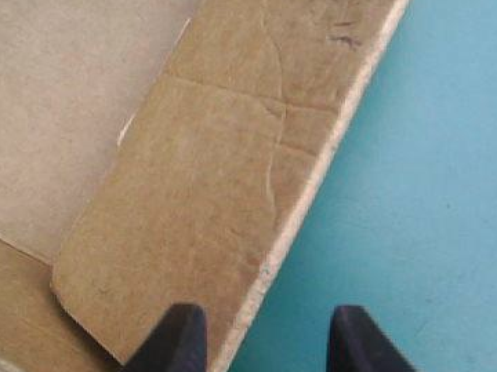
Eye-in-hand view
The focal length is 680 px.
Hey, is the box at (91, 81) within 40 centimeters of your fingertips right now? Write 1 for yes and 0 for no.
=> 1
